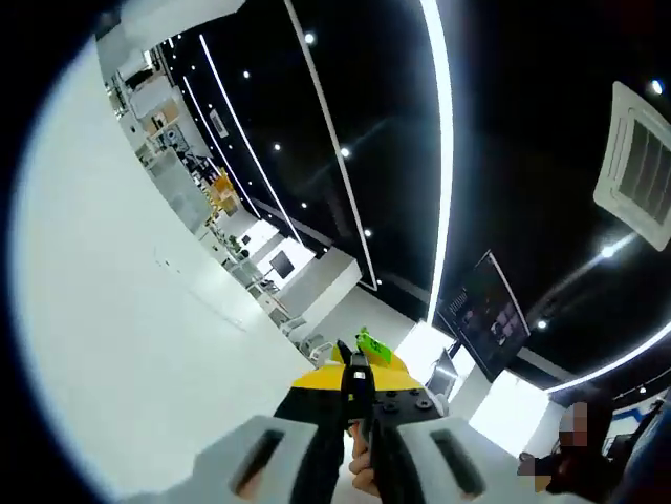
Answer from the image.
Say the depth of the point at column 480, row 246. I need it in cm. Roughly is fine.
Approximately 259 cm.
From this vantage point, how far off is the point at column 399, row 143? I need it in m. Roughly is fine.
The depth is 2.37 m.
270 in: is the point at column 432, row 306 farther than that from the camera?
no
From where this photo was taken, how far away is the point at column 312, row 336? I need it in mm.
The depth is 5212 mm.
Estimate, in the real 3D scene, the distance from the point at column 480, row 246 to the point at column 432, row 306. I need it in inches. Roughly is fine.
That's roughly 61 in.
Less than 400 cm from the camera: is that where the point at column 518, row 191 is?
yes
